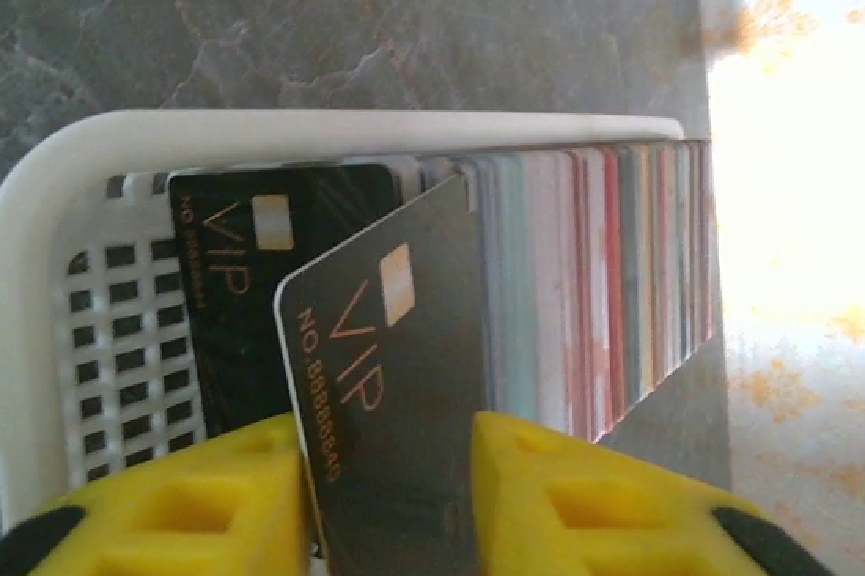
Question: From fingertips to the black VIP card at pixel (241, 287), what's the distance?
Answer: 1.6 inches

Question: Are the gripper and the white slotted tray at pixel (30, 247) aligned to within 1 inch? Answer yes or no.
Answer: No

Question: whats the distance to the dark grey VIP card at pixel (398, 359) from the gripper fingers
Answer: 0.6 inches

Question: How far off is the white slotted tray at pixel (30, 247) from whoever took this picture?
Answer: 3.2 inches

